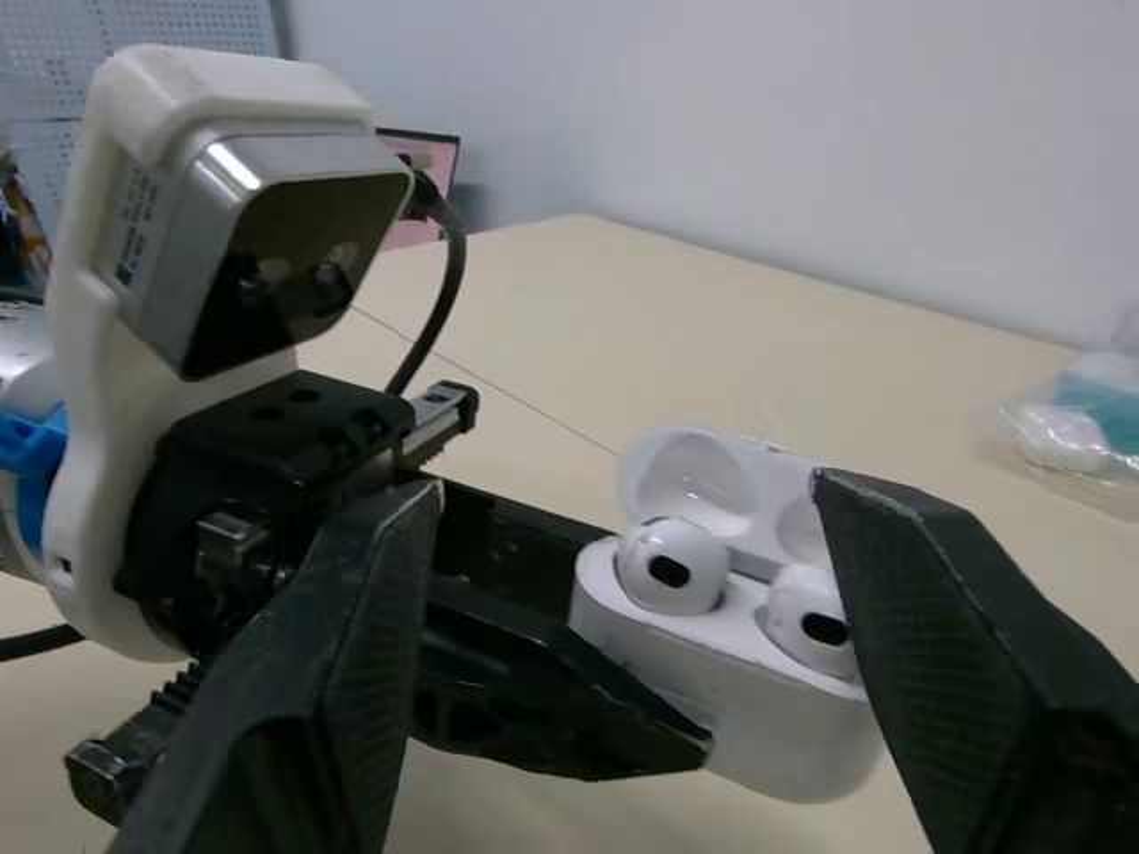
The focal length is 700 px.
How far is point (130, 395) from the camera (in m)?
0.118
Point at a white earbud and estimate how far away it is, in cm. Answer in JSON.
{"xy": [805, 618], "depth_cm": 10.0}
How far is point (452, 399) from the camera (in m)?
0.165
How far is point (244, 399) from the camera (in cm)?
13.9
